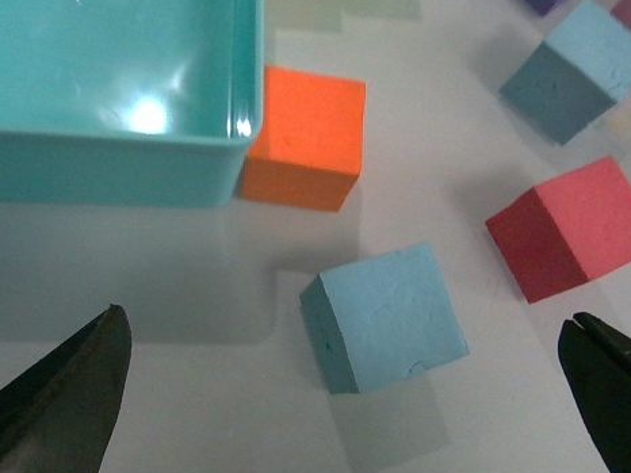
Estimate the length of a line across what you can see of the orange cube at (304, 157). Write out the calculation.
Physical span ≈ 7.8 cm
Edge pixels: (296, 206), (318, 75)
Span in the image = √((318 - 296)² + (206 - 75)²) = 133 px
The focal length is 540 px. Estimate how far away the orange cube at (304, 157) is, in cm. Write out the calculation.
Distance = focal length × physical span / span in the image = 540 × 7.8 / 133 = 31.7 cm
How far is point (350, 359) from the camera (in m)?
0.249
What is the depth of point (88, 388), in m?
0.084
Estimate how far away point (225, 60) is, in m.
0.367
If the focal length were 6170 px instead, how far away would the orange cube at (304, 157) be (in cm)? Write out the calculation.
Distance = focal length × physical span / span in the image = 6170 × 7.8 / 133 = 361.8 cm
